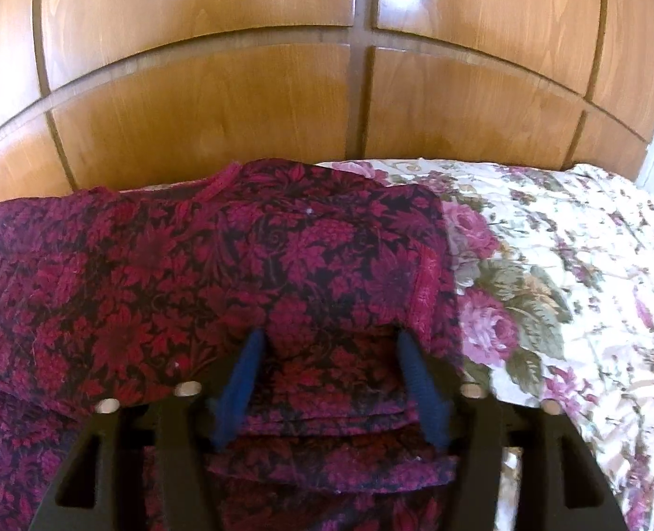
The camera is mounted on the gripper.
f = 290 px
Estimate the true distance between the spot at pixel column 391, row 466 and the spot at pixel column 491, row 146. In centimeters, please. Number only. 41.5
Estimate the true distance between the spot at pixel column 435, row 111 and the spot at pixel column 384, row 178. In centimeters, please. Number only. 13.7
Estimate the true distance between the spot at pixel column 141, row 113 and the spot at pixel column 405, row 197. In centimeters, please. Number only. 30.4
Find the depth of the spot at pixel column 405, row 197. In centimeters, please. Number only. 14.7
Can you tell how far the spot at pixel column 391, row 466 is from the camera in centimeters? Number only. 8.3
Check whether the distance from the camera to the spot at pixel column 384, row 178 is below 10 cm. no
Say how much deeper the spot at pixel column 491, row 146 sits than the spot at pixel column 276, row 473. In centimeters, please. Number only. 26.7
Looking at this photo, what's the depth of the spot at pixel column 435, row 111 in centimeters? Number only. 30.9
